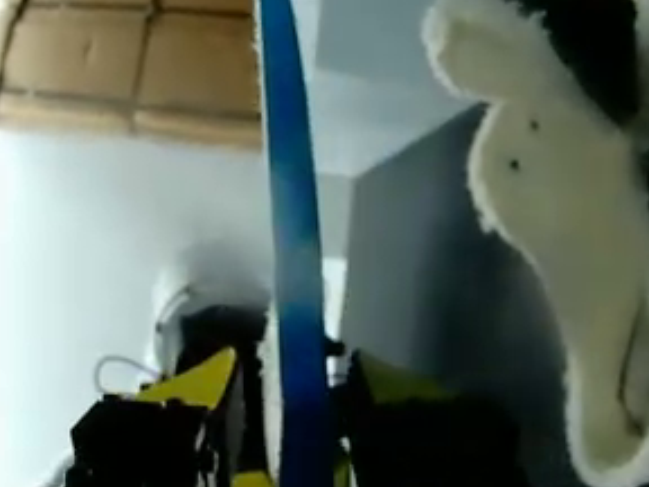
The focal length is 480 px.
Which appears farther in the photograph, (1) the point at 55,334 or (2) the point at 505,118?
(1) the point at 55,334

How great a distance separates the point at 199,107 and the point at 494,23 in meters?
1.398

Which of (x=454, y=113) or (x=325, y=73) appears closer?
(x=325, y=73)

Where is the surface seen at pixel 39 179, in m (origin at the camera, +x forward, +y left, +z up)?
(1.396, 0.957, 0.195)

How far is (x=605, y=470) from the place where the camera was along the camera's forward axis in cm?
14.4

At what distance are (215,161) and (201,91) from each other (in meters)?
0.240

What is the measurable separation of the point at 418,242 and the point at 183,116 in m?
1.113

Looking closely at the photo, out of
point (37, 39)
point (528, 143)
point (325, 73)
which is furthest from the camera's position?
point (37, 39)

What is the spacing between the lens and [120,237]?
145.5cm

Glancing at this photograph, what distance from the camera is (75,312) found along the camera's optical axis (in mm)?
1414

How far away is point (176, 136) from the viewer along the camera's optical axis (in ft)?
4.672

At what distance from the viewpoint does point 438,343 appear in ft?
1.332

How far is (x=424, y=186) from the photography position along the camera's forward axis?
0.467m

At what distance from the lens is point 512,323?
300 millimetres

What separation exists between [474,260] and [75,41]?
149.2 cm

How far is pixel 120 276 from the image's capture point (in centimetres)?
145.0

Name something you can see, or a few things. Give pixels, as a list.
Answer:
- insole [280,149]

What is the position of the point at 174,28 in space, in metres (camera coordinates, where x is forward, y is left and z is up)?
(1.374, 0.481, 0.687)
